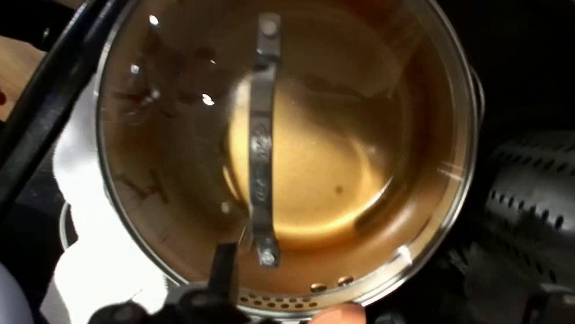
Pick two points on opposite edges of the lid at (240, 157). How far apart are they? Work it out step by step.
Actual span ≈ 23.2 cm
Edge pixels: (102, 157), (472, 157)
Span in pixels = 472 − 102 = 370 px
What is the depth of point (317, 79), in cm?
35.6
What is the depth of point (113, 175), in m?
0.273
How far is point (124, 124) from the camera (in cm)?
28.2
